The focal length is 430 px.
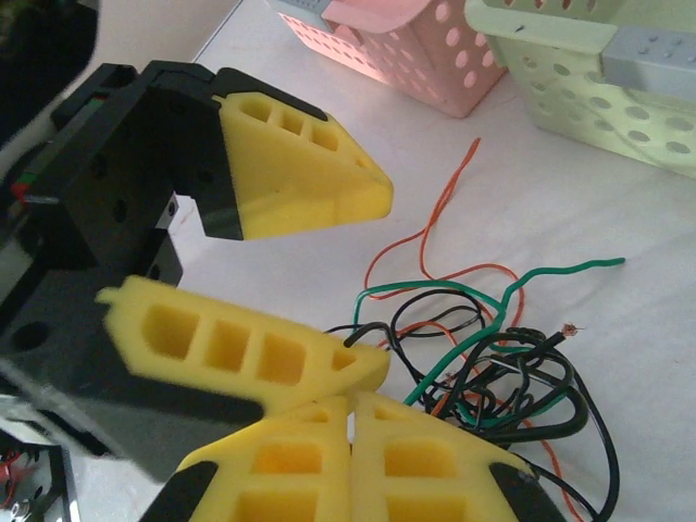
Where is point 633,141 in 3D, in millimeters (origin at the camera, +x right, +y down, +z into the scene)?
(119, -49, 176)

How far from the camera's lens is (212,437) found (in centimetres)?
8.0

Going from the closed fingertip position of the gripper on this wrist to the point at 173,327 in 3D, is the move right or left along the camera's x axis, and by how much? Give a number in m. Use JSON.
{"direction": "left", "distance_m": 0.037}

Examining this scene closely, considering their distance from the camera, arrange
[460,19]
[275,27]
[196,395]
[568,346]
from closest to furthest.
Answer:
1. [196,395]
2. [568,346]
3. [460,19]
4. [275,27]

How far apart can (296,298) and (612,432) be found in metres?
0.177

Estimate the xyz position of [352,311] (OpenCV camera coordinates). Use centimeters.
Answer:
(0.4, 2.9, 24.3)

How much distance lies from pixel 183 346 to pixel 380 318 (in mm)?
150

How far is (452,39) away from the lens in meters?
0.207

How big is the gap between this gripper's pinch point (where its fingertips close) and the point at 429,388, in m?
0.106

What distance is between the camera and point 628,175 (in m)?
0.189

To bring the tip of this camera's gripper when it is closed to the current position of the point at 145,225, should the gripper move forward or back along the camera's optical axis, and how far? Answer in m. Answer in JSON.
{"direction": "forward", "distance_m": 0.039}

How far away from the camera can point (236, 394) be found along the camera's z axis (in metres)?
0.081

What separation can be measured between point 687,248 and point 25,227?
0.718 feet

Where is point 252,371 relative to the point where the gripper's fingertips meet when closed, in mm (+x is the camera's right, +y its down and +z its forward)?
(-20, -12, -9)

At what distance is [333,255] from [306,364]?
17.9 cm

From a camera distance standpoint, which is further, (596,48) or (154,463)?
(596,48)

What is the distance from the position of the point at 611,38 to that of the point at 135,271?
16.1 centimetres

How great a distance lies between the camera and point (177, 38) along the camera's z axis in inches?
22.34

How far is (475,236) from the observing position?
21.9 cm

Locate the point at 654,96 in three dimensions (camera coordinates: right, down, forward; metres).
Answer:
(0.102, -0.054, 0.140)

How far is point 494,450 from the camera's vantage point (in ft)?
0.220

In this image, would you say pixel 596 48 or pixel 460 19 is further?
pixel 460 19

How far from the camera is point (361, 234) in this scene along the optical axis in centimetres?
26.1

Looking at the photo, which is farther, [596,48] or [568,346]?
[568,346]

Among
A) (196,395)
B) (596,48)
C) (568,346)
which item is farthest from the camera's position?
(568,346)

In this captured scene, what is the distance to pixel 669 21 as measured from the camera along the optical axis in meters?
0.203

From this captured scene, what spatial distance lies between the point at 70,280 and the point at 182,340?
25mm
